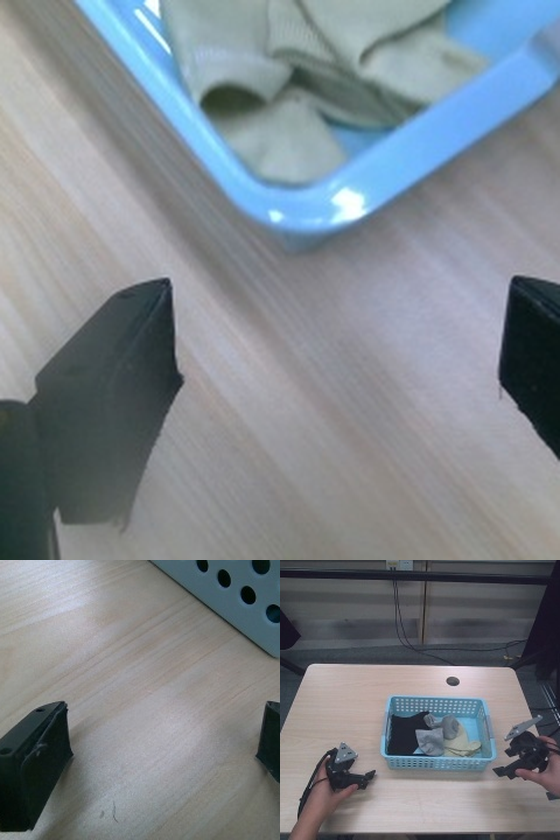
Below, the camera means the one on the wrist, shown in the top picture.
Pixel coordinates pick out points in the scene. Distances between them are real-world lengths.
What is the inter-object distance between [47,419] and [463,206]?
0.152 meters

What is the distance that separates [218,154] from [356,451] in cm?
11.3

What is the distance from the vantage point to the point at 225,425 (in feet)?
0.565

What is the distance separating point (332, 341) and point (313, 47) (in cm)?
9.9

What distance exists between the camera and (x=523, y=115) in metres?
0.181

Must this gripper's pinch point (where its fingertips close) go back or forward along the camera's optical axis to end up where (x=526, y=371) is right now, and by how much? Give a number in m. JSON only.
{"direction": "back", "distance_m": 0.021}

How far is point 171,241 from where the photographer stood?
0.603 ft

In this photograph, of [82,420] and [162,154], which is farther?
[162,154]

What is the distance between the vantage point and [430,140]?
0.317ft

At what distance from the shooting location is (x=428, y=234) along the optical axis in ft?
0.581

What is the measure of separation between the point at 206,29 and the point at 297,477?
6.03 inches

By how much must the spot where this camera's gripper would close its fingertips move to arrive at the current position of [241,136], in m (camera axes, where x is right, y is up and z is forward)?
(-0.023, 0.049, 0.038)

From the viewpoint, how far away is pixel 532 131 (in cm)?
18.0

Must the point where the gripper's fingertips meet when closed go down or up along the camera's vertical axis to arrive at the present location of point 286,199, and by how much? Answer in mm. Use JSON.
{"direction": "up", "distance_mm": 22}

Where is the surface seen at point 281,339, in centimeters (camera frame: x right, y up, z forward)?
(0.1, -2.1, 17.5)

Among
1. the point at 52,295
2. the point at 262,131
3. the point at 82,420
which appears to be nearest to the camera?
the point at 82,420

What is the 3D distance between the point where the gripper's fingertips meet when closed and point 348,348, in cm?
6.4

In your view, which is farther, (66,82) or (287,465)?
(66,82)

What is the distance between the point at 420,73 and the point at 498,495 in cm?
14.1

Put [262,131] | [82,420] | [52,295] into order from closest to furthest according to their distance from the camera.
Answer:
1. [82,420]
2. [262,131]
3. [52,295]

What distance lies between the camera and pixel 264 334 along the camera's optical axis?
0.577 ft

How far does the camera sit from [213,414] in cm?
17.3

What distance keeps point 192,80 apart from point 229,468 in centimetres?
12.2

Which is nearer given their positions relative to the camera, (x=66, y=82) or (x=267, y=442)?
(x=267, y=442)

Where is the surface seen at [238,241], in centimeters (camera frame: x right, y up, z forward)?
(-1.4, 1.4, 18.2)

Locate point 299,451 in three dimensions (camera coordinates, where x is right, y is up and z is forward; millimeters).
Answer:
(7, -57, 169)

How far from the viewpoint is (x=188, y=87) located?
0.476 feet
